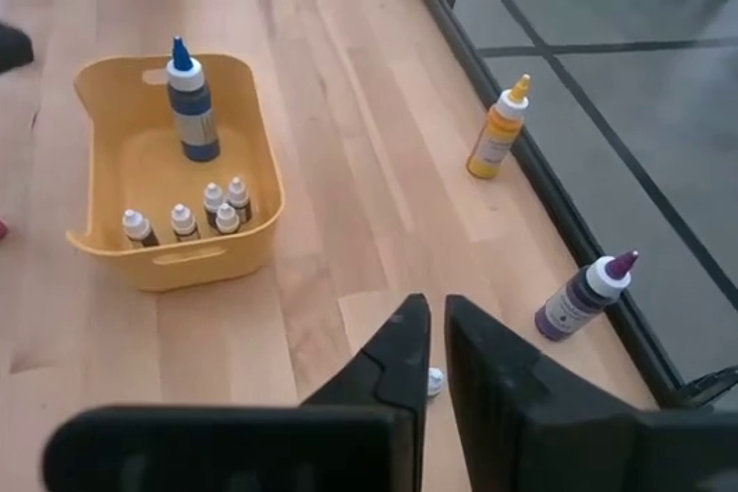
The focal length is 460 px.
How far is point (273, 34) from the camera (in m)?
0.572
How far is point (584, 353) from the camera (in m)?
0.395
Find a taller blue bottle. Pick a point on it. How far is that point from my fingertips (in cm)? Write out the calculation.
Where the fingertips would meet: pixel (431, 327), depth ≈ 10.9 cm
Taller blue bottle: pixel (190, 103), depth ≈ 38.1 cm
Ahead = object depth − fingertip depth = 38.1 − 10.9 = 27.2 cm
Right of the fingertips ≈ -17.7 cm
Down from the fingertips ≈ -14.2 cm
Total distance = √(ahead² + right² + down²) = √(27.2² + (-17.7)² + (-14.2)²) = 35.4 cm
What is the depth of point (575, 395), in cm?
6.2
